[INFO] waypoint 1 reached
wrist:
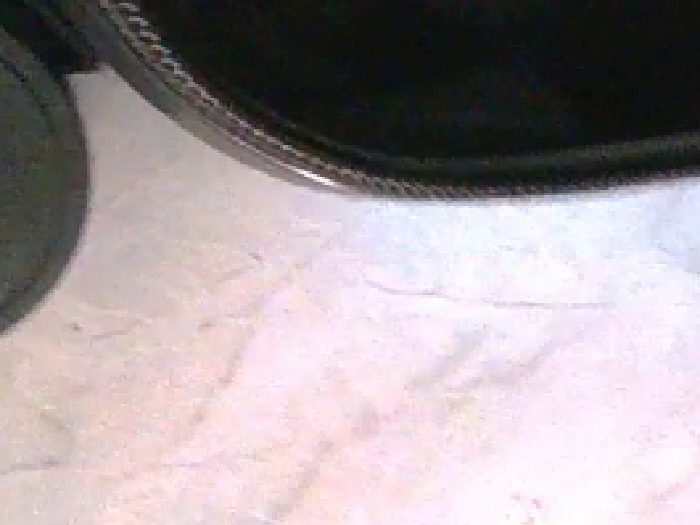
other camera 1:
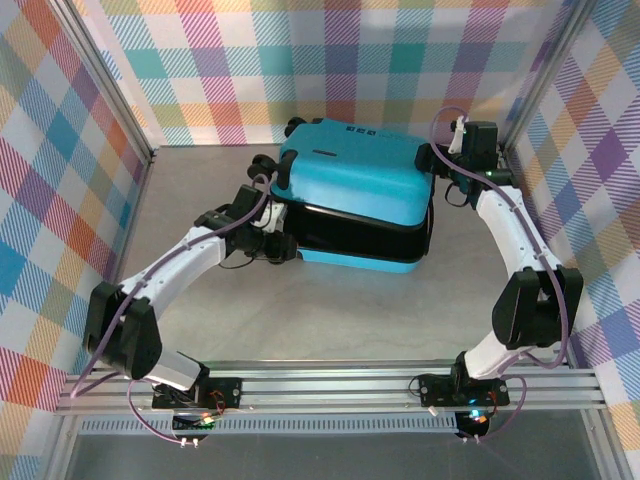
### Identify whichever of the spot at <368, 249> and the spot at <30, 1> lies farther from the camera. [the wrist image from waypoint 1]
The spot at <368, 249>.

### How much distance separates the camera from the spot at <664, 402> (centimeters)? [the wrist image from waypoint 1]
24.5 cm.

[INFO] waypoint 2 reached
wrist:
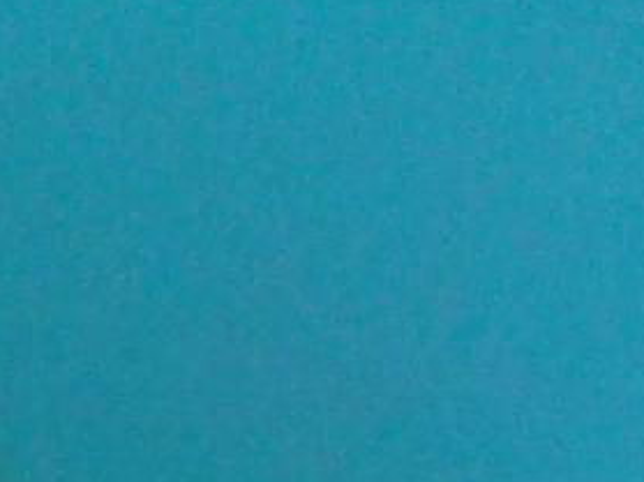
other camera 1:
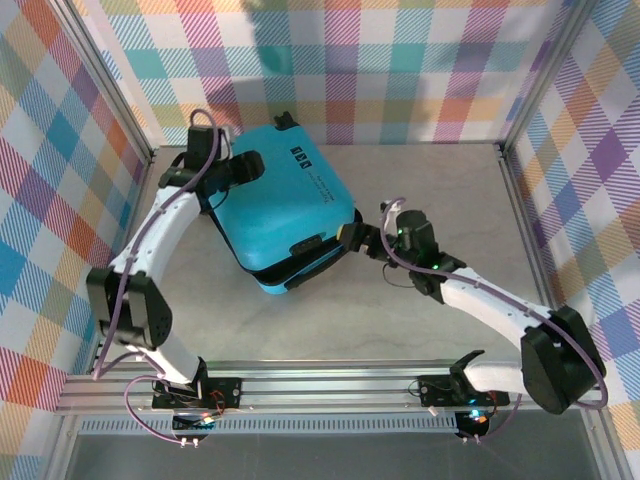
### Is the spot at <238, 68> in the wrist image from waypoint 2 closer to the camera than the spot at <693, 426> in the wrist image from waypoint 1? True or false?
True.

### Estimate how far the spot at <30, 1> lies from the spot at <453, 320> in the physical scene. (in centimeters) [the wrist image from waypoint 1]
10.8 cm.

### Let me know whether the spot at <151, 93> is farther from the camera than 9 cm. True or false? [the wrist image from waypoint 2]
True.

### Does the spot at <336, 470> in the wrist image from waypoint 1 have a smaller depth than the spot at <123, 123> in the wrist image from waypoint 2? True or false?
False.

